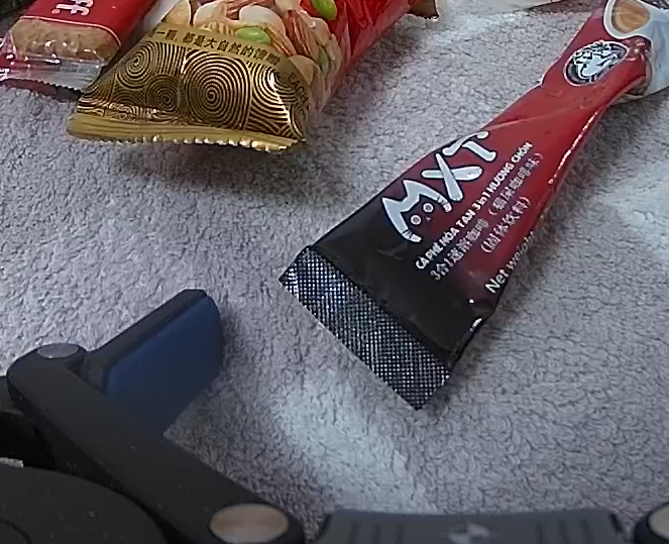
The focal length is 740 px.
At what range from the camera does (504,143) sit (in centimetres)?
15.8

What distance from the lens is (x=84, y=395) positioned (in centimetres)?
8.5

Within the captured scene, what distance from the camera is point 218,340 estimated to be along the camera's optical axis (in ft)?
0.492

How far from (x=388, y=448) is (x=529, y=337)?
3.7 cm

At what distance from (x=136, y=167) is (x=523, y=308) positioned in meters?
0.105

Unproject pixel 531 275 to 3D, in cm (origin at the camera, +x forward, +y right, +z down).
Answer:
(15.8, 4.2, 0.1)

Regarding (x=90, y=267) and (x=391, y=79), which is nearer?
(x=90, y=267)

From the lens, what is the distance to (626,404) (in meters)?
0.137

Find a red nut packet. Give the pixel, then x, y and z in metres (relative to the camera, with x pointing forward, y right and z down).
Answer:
(258, 44), at (0.161, -0.018, -0.049)

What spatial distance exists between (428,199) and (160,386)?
2.69 inches

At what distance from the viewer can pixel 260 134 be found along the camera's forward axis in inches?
6.18

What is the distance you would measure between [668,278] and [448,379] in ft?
0.178

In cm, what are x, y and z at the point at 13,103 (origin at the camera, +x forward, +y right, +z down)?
(21.1, -9.9, -4.6)

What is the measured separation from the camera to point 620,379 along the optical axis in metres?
0.141

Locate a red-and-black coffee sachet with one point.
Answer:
(510, 181)

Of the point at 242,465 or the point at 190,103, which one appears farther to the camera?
the point at 190,103

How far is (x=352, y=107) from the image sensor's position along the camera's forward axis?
0.643 ft

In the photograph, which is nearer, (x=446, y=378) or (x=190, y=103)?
(x=446, y=378)

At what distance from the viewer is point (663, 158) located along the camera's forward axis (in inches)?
6.88
